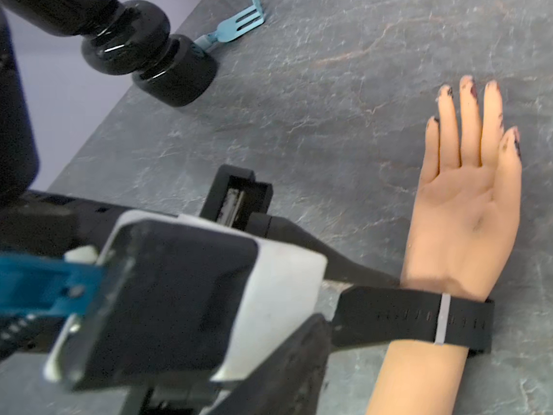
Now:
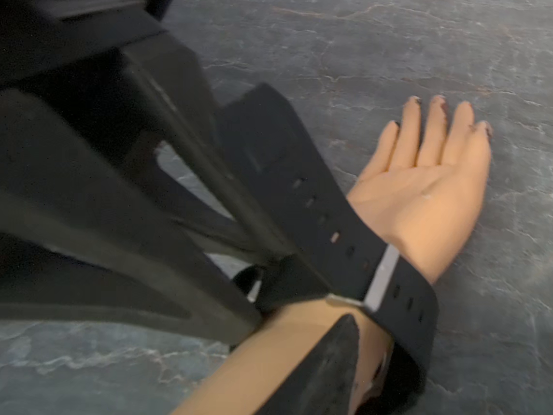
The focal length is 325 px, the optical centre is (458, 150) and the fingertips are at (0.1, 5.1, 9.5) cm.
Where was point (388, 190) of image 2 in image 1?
[441, 200]
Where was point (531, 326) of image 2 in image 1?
[537, 271]
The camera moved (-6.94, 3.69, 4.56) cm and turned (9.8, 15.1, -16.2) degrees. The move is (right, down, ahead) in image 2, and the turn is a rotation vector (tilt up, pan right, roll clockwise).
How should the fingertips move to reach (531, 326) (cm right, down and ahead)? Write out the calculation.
In image 1: (537, 271)
Lens distortion: small
With the camera's turn undone = (537, 271) rotated by (-9.8, -15.1, 16.2) degrees = (406, 343)
Disparity in x = 406 − 531 = -125 px
Pixels from centre = 406 − 458 = -52 px
Depth = (focal length × move right − pixels from centre × move ahead) / disparity = (325 × (-6.94) − (-52) × 4.56) / (-125) = (-2255.5 − (-237.12)) / (-125) = -2018.38 / (-125) = 16.1 cm
Right of the camera ≈ 3.7 cm
Down from the camera ≈ 8.1 cm
From the fingertips = (right, down, depth) − fingertips = (3.7, 8.1, 16.1) − (0.1, 5.1, 9.5) = (3.6, 3.0, 6.6) cm
If I closed now, would that point be between the fingertips? no
